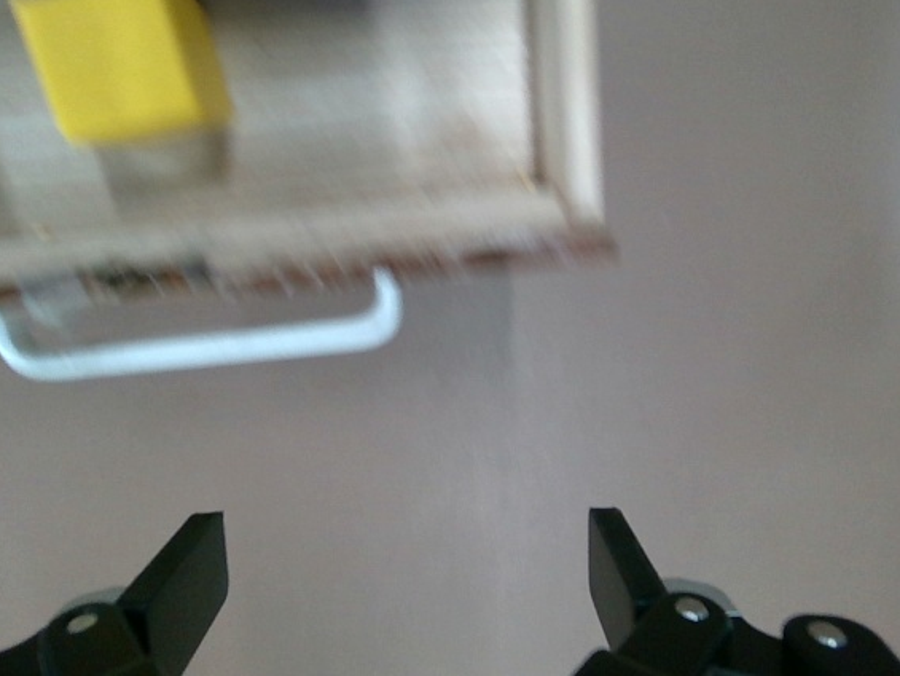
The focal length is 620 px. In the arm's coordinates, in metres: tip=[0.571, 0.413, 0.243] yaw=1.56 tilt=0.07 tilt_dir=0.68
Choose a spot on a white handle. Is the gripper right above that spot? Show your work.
White handle: at (365, 332)
Spot straight below the gripper: (412, 325)
Error right in the picture ≈ -0.031 m
Error up in the picture ≈ -0.003 m
Picture right, in the arm's axes = (cos(yaw), sin(yaw)) = (cos(1.56), sin(1.56)) = (0.011, 1.000)
Picture up, in the arm's axes = (-sin(yaw), cos(yaw)) = (-1.000, 0.011)
Move = error right × picture right + error up × picture up = -0.031 × (0.011, 1.000) + (-0.003) × (-1.000, 0.011) = (0.003, -0.031) m
Target = tip + move = (0.571, 0.413) + (0.003, -0.031) = (0.574, 0.382) m
Distance to move = √(0.003² + (-0.031)²) = 0.031 m
Lined up (within 0.02 m)? 0.031 ≥ 0.02, so no
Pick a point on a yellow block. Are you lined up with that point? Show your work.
Yellow block: at (120, 47)
Spot straight below the gripper: (412, 325)
Error right in the picture ≈ -0.094 m
Error up in the picture ≈ 0.136 m
Picture right, in the arm's axes = (cos(yaw), sin(yaw)) = (cos(1.56), sin(1.56)) = (0.011, 1.000)
Picture up, in the arm's axes = (-sin(yaw), cos(yaw)) = (-1.000, 0.011)
Move = error right × picture right + error up × picture up = -0.094 × (0.011, 1.000) + 0.136 × (-1.000, 0.011) = (-0.137, -0.093) m
Target = tip + move = (0.571, 0.413) + (-0.137, -0.093) = (0.434, 0.320) m
Distance to move = √((-0.137)² + (-0.093)²) = 0.166 m
Lined up (within 0.02 m)? 0.166 ≥ 0.02, so no
